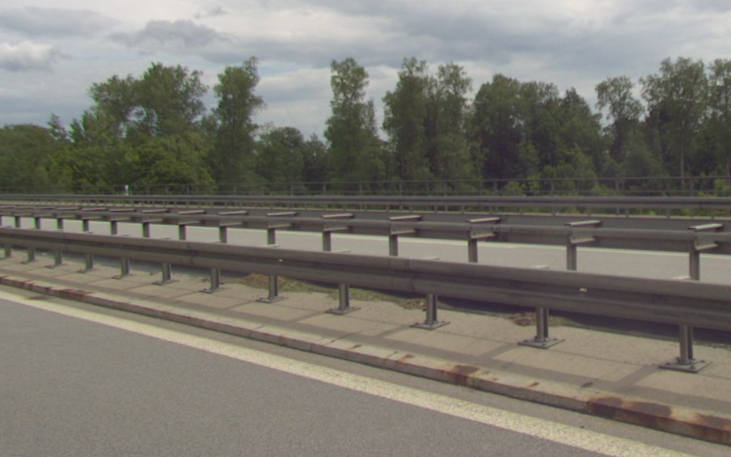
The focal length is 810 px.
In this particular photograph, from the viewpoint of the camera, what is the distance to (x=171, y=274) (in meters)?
12.7

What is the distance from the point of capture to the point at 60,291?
12502mm

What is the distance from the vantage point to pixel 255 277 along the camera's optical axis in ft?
30.6

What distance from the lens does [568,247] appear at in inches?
321

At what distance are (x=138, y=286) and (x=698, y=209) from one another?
14.2 meters

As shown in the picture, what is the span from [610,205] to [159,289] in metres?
14.4

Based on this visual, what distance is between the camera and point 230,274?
9.50m

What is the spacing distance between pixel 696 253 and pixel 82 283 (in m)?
9.22

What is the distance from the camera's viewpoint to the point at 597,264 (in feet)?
38.1

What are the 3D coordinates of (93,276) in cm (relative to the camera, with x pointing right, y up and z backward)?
(-418, -69, -1361)

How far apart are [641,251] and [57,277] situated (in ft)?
32.1

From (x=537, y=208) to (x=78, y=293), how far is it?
1519 centimetres

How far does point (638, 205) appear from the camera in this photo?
21.4 m

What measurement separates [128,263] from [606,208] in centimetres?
1460

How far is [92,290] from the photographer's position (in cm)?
1219

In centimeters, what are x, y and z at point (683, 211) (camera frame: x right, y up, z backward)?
(841, 43, -2030)

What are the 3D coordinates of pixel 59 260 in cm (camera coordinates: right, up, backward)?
(-564, -54, -1640)

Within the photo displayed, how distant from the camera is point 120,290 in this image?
1196cm
